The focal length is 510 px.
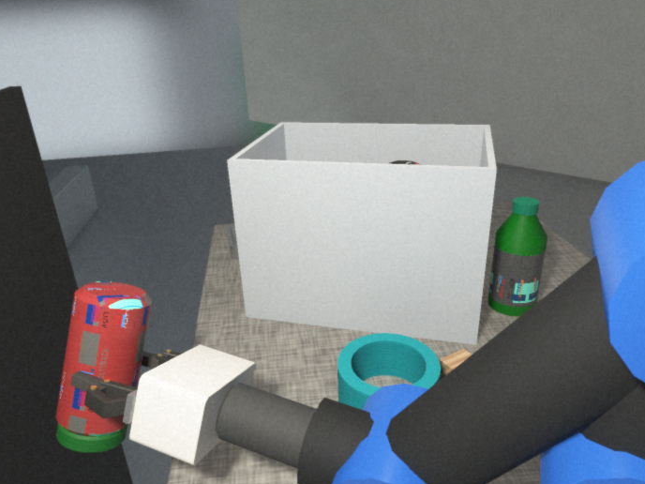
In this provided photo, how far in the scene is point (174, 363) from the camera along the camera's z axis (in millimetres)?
414

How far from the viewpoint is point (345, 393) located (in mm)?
510

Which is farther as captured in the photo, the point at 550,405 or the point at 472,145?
the point at 472,145

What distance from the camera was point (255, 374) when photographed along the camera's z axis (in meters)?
0.588

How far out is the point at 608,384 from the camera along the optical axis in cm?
25.2

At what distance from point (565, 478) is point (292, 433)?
0.186 meters

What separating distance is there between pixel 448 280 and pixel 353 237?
4.73 inches

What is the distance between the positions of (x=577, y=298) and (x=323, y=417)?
19.9cm

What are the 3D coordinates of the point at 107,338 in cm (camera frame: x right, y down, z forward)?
(-17.5, 7.8, 41.1)

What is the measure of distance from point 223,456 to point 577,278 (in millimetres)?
363

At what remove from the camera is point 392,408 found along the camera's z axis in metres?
0.383

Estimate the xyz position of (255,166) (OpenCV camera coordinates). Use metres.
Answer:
(-0.078, -0.088, 0.597)

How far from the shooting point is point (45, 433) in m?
0.834

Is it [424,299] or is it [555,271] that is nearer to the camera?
[424,299]

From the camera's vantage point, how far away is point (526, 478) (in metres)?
0.453

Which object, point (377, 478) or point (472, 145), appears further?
point (472, 145)

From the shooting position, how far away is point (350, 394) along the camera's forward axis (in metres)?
0.502
